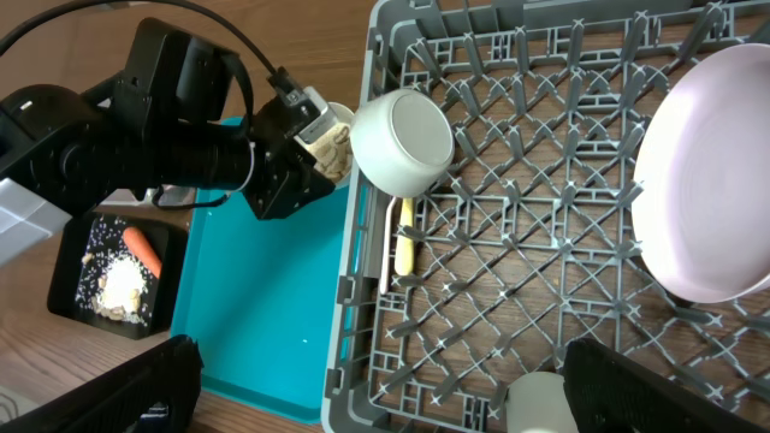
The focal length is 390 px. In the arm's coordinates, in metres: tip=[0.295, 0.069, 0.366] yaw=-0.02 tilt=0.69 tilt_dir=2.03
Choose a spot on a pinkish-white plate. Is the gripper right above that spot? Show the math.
Pinkish-white plate: at (702, 173)
Where the gripper would land: (501, 300)
Offset right in the image ≈ 0.166 m
Offset up in the image ≈ 0.103 m
Image right, in the arm's axes = (cos(yaw), sin(yaw)) = (cos(-0.02), sin(-0.02)) = (1.000, -0.020)
Image up, in the arm's axes = (-sin(yaw), cos(yaw)) = (0.020, 1.000)
Move = offset right × image right + offset up × image up = 0.166 × (1.000, -0.020) + 0.103 × (0.020, 1.000) = (0.168, 0.100) m
Goal = tip + move = (0.295, 0.069) + (0.168, 0.100) = (0.463, 0.169) m
Length of the move = √(0.168² + 0.100²) = 0.196 m
Lined up (within 0.02 m)? 0.196 ≥ 0.02, so no
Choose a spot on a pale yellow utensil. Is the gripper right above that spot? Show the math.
Pale yellow utensil: at (404, 244)
Where the gripper would land: (501, 300)
Offset right in the image ≈ -0.101 m
Offset up in the image ≈ 0.062 m
Image right, in the arm's axes = (cos(yaw), sin(yaw)) = (cos(-0.02), sin(-0.02)) = (1.000, -0.020)
Image up, in the arm's axes = (-sin(yaw), cos(yaw)) = (0.020, 1.000)
Move = offset right × image right + offset up × image up = -0.101 × (1.000, -0.020) + 0.062 × (0.020, 1.000) = (-0.100, 0.064) m
Goal = tip + move = (0.295, 0.069) + (-0.100, 0.064) = (0.195, 0.133) m
Length of the move = √((-0.100)² + 0.064²) = 0.119 m
Lined up (within 0.02 m)? 0.119 ≥ 0.02, so no
